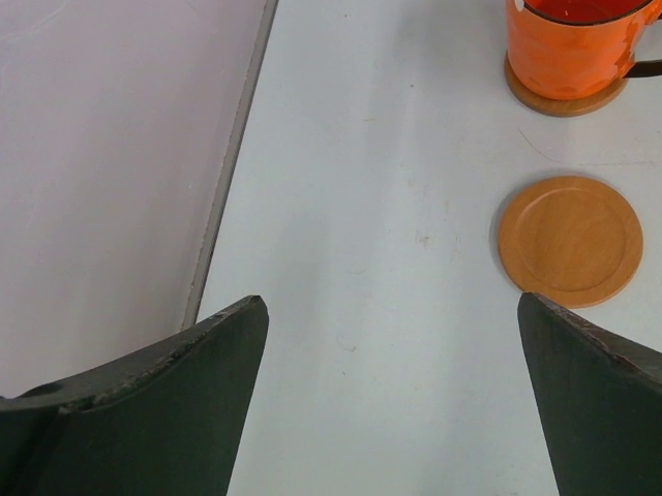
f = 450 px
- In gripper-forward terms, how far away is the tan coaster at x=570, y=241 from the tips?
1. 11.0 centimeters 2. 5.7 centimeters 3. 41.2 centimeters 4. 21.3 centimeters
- 1
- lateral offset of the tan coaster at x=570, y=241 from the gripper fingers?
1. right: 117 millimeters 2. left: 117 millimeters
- 1
